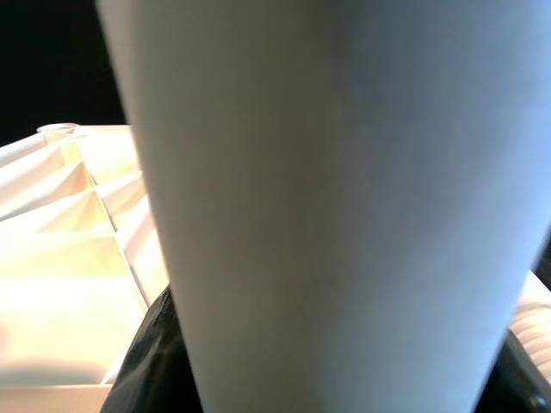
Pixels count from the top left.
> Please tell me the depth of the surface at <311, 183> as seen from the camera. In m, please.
0.049 m.
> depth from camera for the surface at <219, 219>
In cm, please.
5.4 cm.
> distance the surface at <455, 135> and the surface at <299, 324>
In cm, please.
3.8 cm.
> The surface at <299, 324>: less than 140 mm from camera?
Yes.
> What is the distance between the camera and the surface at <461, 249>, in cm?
5.4 cm.
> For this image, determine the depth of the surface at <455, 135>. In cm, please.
4.7 cm.
